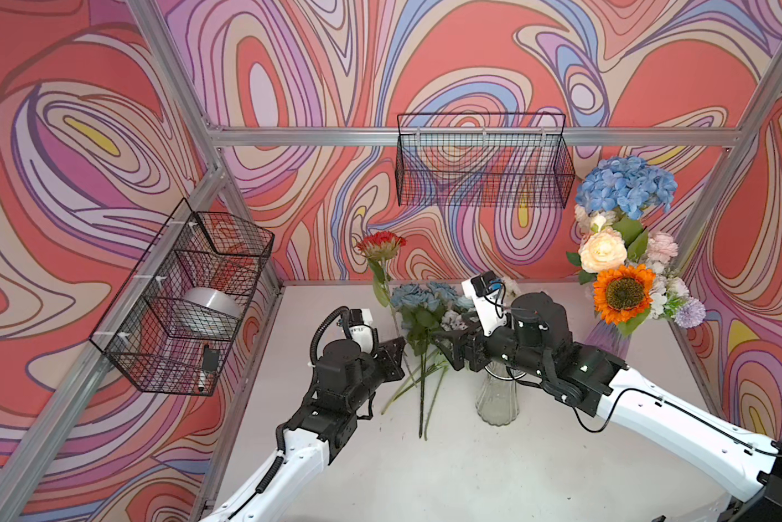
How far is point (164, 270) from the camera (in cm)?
73.9
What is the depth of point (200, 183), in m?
0.908
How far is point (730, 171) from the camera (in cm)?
98.4
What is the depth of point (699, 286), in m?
1.124
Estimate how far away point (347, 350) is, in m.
0.618
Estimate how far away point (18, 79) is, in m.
0.525
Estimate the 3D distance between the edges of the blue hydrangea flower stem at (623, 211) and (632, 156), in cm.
12.2
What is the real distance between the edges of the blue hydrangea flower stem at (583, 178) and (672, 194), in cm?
17.0
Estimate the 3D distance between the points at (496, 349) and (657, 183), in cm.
47.2
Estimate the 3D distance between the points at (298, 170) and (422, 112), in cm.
34.2
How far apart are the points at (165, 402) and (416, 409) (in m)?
0.510
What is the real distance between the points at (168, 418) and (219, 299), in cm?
27.1
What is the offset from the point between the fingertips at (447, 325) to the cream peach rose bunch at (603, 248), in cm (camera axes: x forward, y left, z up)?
1.8, -27.9, 13.8
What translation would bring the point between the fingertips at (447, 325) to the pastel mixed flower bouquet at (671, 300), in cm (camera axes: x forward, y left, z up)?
8.2, -43.5, 4.9
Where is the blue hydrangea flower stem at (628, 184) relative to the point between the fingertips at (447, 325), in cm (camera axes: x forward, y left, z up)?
4.5, -33.6, 26.2
